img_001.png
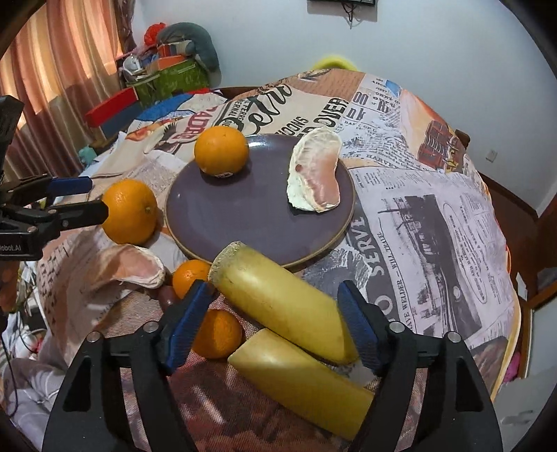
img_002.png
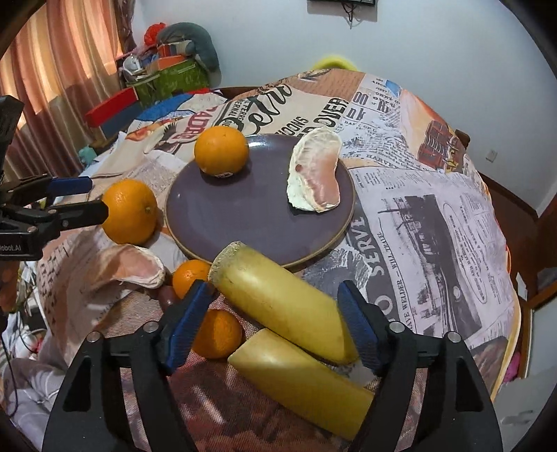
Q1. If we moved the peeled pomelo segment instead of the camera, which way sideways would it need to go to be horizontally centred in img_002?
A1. right

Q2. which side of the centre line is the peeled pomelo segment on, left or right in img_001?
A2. left

